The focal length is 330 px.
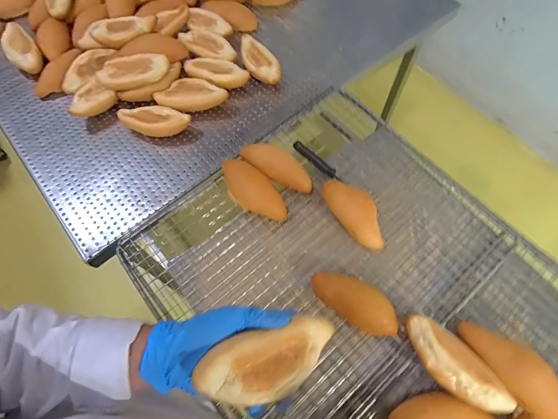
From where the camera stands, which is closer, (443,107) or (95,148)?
(95,148)

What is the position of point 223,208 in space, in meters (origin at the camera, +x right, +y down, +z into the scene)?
(-0.099, -0.003, 0.596)

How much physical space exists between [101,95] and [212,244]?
15.75 inches

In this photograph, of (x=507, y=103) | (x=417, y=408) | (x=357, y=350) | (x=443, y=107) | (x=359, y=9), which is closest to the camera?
(x=417, y=408)

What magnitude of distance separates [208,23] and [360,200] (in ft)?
1.831

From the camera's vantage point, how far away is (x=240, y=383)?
0.987ft

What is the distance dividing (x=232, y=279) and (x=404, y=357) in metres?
0.291

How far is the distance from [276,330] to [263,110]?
20.15 inches

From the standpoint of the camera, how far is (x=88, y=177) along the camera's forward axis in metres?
0.661

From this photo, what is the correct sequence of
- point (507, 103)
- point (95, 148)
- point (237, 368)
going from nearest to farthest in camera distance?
point (237, 368), point (95, 148), point (507, 103)

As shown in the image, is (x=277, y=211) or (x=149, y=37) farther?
(x=149, y=37)

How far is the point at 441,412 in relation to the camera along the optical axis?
43.5cm

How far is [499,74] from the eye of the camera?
62.29 inches

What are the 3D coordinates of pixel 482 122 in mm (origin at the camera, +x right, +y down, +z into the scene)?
(1072, -457, 1755)

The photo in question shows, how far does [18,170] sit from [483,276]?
201.8 centimetres

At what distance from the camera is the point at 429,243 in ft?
1.917

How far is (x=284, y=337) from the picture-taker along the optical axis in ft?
1.082

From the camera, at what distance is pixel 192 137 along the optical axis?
0.691 meters

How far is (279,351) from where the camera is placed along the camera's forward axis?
12.66 inches

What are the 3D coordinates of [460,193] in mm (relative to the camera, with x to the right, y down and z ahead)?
(341, -29, 623)

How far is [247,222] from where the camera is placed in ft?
1.956

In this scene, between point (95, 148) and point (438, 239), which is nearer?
point (438, 239)

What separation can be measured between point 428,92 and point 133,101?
5.373 ft
